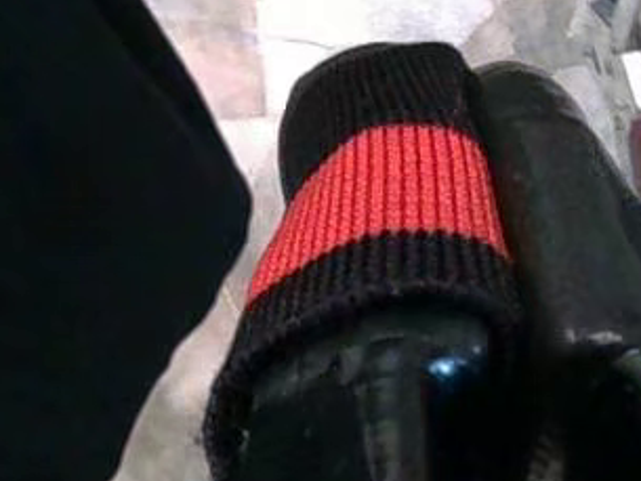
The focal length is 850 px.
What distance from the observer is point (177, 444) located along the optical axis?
0.80 meters

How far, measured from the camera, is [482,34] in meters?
0.89

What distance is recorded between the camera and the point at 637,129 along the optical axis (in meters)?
0.48

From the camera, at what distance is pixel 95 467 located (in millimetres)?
603

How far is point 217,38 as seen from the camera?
954mm

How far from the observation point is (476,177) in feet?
0.22

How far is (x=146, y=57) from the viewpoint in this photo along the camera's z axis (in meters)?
0.52
